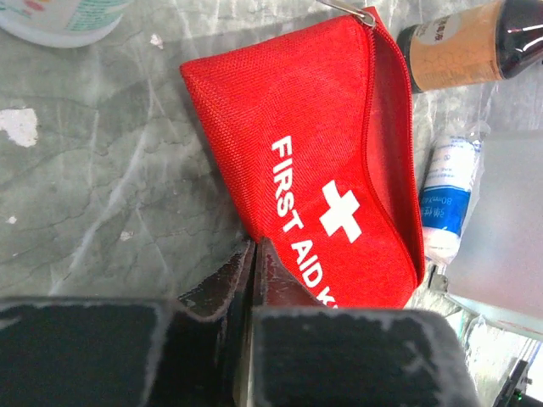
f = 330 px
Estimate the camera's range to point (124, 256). 12 centimetres
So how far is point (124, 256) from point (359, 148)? 14 centimetres
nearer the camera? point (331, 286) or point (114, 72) Point (114, 72)
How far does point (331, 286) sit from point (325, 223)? 3 centimetres
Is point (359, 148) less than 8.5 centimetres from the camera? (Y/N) N
